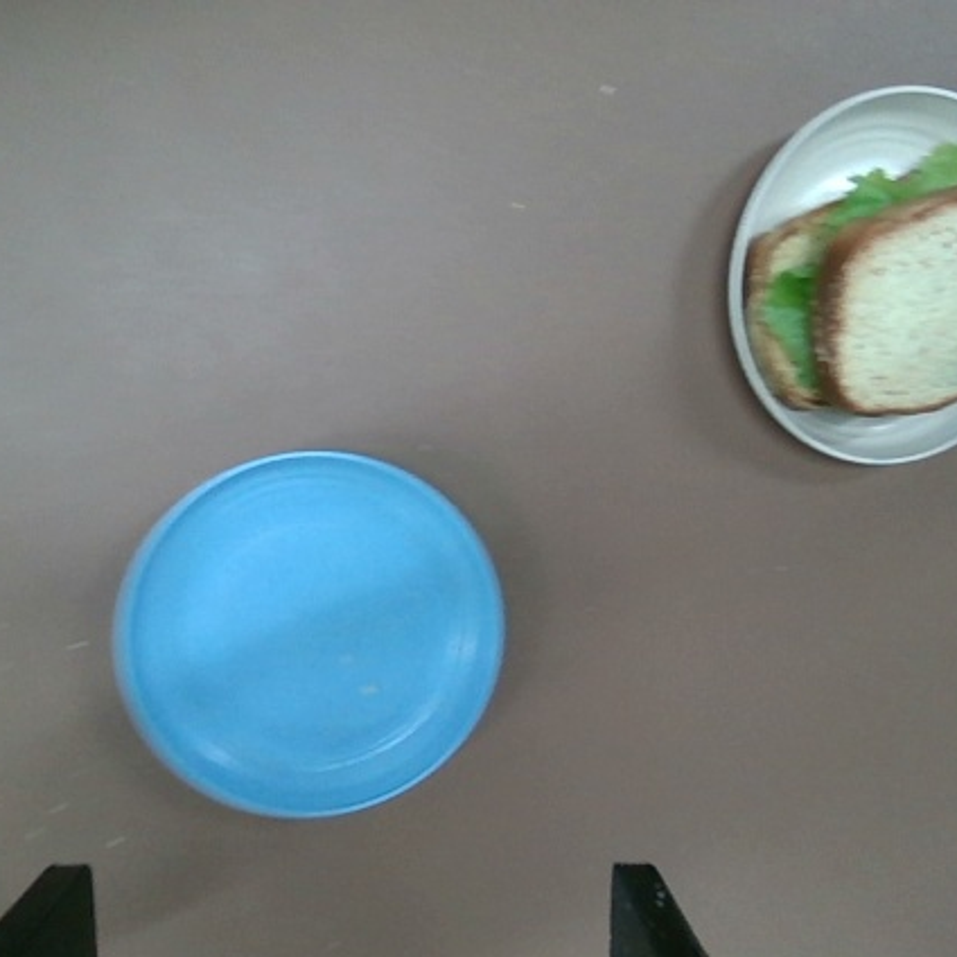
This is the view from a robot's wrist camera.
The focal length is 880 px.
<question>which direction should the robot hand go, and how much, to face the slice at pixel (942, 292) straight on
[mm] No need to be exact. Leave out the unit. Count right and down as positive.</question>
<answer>277, -168</answer>
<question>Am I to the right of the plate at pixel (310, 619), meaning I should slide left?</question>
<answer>yes</answer>
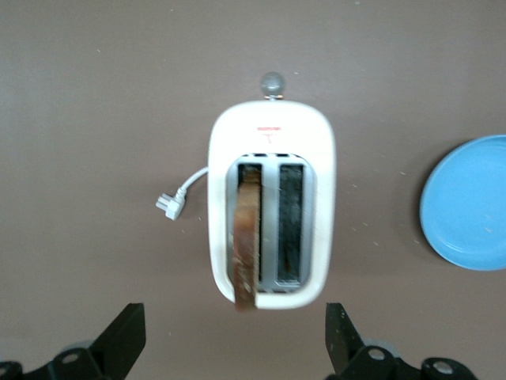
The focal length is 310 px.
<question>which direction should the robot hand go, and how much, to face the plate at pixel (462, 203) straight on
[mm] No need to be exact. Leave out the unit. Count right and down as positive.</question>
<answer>317, -21</answer>
